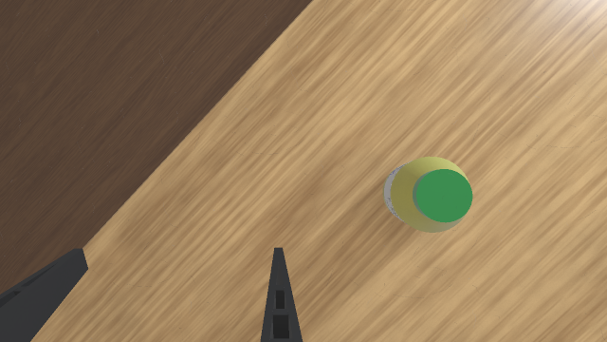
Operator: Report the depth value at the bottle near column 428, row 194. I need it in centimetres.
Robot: 18.7 centimetres
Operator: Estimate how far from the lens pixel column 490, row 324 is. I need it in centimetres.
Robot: 27.2 centimetres
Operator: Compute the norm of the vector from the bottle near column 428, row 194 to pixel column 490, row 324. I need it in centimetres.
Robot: 16.4 centimetres
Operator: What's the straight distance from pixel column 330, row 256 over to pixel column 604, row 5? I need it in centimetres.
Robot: 30.8 centimetres
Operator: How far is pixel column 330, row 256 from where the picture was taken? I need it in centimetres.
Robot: 29.3 centimetres
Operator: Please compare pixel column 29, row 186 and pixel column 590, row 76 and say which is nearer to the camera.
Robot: pixel column 590, row 76
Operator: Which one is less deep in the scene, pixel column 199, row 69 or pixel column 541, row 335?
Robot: pixel column 541, row 335
